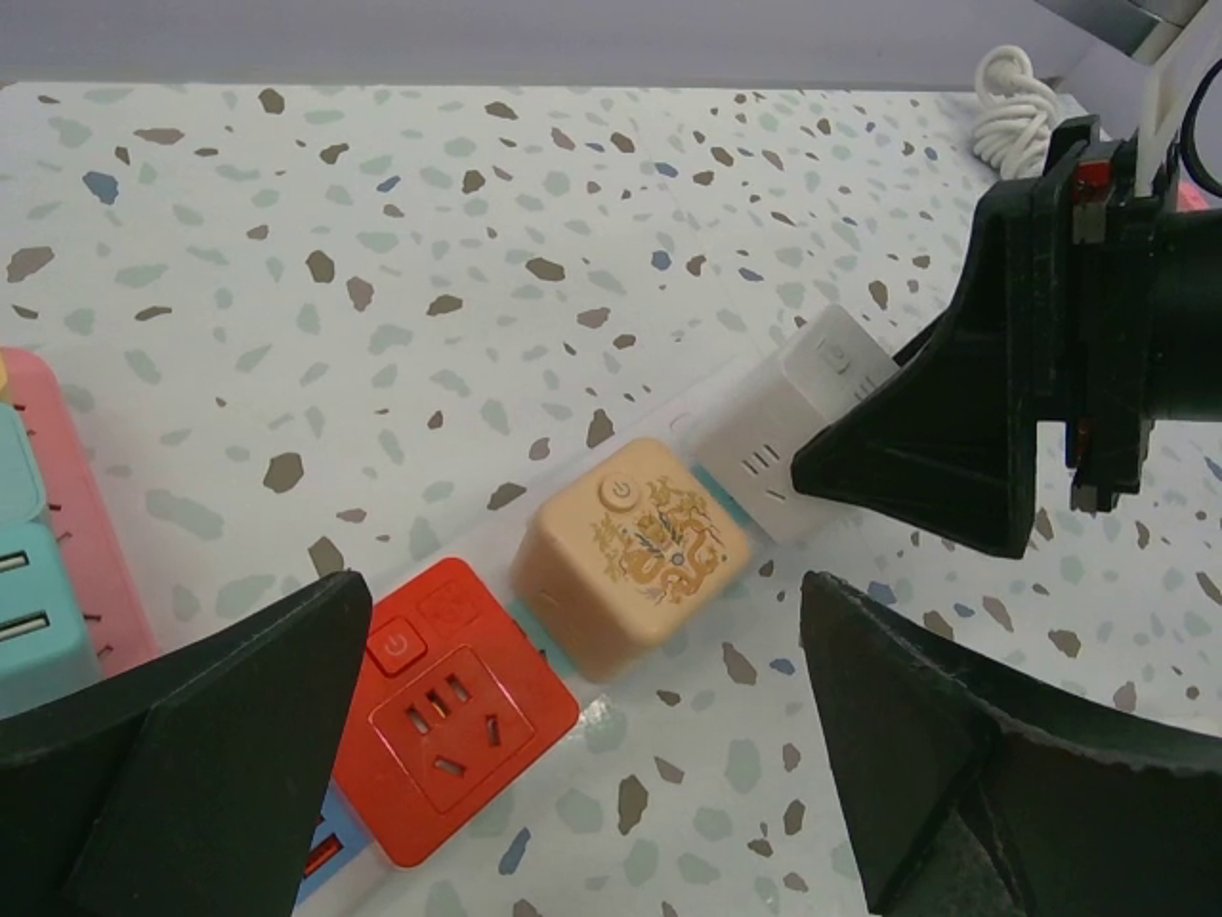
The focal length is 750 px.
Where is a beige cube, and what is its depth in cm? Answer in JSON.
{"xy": [631, 549], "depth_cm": 23.0}
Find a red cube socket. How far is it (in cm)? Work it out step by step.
Location: (461, 705)
Edge pixels: (340, 782), (522, 631)
Size in pixels = √((522 - 340)² + (782 - 631)²) = 236 px
Physical size ≈ 5.8 cm
Depth = focal length × physical size / size in pixels = 750 × 5.8 / 236 = 18.4 cm
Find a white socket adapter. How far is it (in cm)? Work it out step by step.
Location: (825, 371)
Edge pixels: (738, 501), (886, 354)
Size in pixels = √((886 - 738)² + (501 - 354)²) = 209 px
Physical size ≈ 7.8 cm
Depth = focal length × physical size / size in pixels = 750 × 7.8 / 209 = 28.0 cm
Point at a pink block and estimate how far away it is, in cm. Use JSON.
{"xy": [121, 631], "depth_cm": 23.1}
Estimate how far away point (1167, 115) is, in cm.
17.1
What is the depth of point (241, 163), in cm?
37.3
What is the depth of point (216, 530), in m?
0.28
